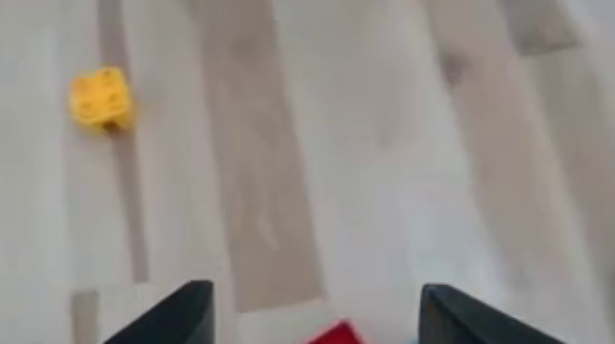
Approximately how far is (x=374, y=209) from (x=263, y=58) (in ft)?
0.372

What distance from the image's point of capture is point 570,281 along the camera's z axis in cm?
33.9

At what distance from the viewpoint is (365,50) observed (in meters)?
0.394

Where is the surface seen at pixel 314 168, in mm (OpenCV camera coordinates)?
(3, -2, 367)

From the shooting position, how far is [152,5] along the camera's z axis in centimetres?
41.4

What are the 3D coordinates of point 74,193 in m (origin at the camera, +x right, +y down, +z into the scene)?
(-0.132, 0.012, 0.367)

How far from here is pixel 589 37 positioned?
0.391 meters

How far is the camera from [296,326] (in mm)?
335

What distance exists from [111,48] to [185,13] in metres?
0.050

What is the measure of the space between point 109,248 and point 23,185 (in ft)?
0.219

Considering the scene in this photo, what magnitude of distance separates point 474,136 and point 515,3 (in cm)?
9.1

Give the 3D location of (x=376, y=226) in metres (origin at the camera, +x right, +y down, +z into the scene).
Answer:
(0.035, 0.029, 0.353)

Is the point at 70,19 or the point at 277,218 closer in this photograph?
the point at 277,218

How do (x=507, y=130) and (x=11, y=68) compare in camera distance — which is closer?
(x=507, y=130)

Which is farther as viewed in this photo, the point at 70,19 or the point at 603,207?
the point at 70,19

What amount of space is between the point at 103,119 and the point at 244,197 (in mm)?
90

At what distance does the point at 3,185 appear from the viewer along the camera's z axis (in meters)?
0.371

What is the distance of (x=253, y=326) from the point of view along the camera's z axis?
0.336 m

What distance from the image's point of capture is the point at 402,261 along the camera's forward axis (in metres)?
0.346

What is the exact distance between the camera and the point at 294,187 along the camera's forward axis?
36.4 cm
